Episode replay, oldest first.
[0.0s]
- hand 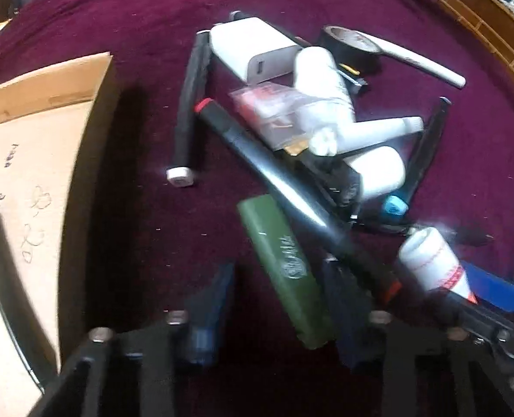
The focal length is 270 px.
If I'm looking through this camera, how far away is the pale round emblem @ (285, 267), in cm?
12.0 cm

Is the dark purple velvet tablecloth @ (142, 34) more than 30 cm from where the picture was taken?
no

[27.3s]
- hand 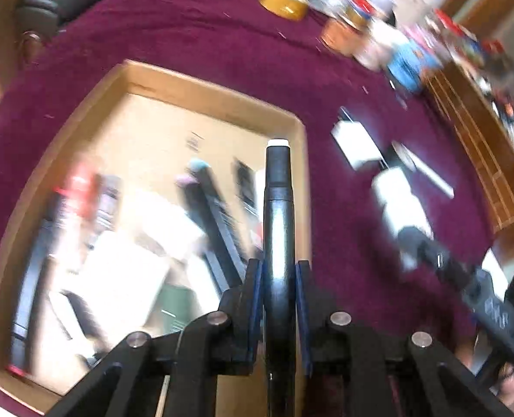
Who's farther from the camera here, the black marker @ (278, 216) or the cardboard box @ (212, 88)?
the cardboard box

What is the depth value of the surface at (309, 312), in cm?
8.4 cm

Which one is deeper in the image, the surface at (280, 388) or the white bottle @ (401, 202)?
the white bottle @ (401, 202)

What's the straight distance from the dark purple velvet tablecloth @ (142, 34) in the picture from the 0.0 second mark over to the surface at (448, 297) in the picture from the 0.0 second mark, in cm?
31.6 cm

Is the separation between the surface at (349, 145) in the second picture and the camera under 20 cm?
no

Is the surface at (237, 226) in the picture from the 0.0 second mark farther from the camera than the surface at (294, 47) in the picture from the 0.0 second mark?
no

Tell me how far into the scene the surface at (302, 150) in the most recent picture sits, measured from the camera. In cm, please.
24.9 cm

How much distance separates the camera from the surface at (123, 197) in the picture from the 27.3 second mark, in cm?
19.7 cm

